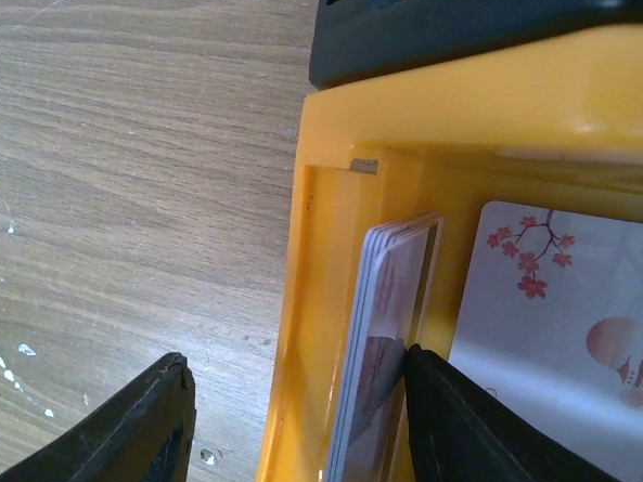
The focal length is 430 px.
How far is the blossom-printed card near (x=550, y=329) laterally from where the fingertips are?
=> Right 6.0cm.
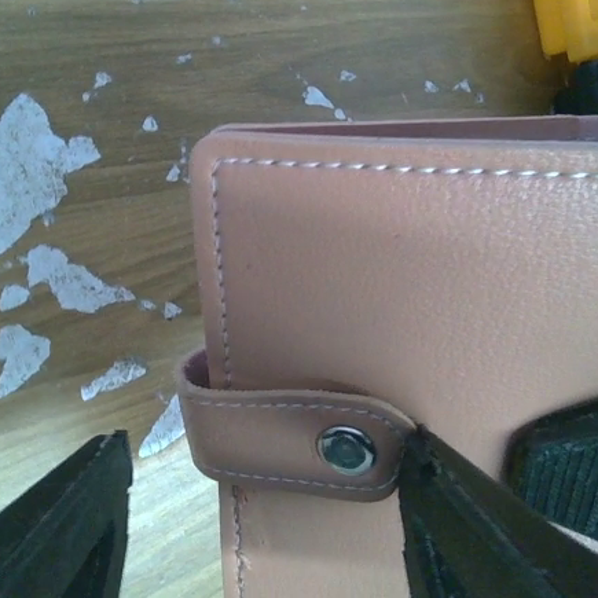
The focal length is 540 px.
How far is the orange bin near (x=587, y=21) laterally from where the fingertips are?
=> Right 15.1cm.
